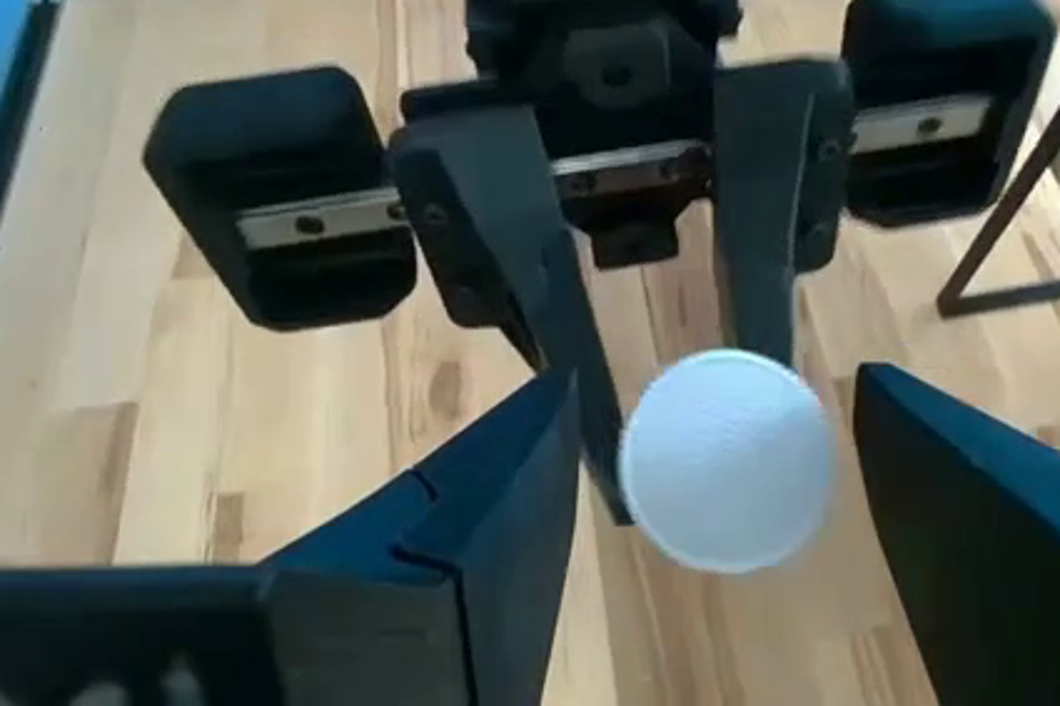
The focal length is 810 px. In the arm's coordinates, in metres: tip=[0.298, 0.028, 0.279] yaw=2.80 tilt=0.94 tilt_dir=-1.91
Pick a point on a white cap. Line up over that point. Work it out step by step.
White cap: at (724, 465)
Where the gripper would land: (733, 396)
Error right in the image ≈ -0.002 m
Error up in the image ≈ -0.010 m
Image right, in the arm's axes = (cos(yaw), sin(yaw)) = (cos(2.80), sin(2.80)) = (-0.942, 0.335)
Image up, in the arm's axes = (-sin(yaw), cos(yaw)) = (-0.335, -0.942)
Move = error right × image right + error up × image up = -0.002 × (-0.942, 0.335) + (-0.010) × (-0.335, -0.942) = (0.005, 0.009) m
Target = tip + move = (0.298, 0.028) + (0.005, 0.009) = (0.303, 0.037) m
Length of the move = √(0.005² + 0.009²) = 0.010 m
Lined up to begin with (within 0.02 m)? 0.010 < 0.02, so yes
